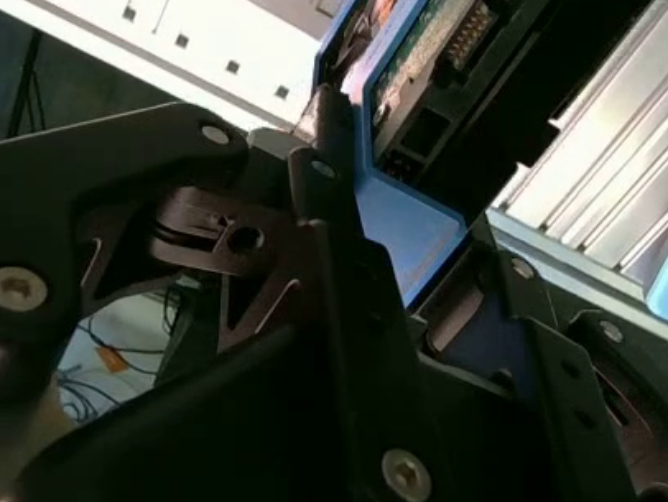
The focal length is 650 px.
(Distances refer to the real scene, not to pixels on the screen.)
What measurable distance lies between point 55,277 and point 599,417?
2.97 inches

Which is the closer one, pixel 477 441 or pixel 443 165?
pixel 477 441

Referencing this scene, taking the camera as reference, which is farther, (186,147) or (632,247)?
(632,247)

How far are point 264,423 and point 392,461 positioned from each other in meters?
0.015

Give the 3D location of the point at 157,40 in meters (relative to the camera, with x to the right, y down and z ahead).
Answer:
(-0.126, -0.150, 0.456)

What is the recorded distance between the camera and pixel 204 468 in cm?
6.7

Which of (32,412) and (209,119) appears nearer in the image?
(32,412)

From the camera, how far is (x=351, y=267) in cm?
9.5

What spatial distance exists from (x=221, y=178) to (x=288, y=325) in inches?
1.25

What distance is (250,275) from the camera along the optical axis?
0.376ft

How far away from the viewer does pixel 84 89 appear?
4.371ft

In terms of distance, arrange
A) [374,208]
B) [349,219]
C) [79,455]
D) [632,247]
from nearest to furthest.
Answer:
[79,455], [349,219], [374,208], [632,247]

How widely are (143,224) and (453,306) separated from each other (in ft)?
0.211

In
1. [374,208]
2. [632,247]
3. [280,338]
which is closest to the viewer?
[280,338]

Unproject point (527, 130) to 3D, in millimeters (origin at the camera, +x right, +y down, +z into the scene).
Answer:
(40, -25, 132)

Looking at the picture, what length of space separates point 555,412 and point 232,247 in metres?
0.057

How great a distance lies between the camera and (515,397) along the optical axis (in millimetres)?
99

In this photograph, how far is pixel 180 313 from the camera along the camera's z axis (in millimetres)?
1362

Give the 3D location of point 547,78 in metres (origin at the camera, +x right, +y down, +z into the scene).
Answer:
(0.042, -0.034, 0.126)

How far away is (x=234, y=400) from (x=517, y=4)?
3.53 inches

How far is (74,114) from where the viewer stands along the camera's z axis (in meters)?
1.366

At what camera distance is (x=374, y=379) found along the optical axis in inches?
3.11

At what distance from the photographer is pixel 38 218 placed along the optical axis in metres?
0.080
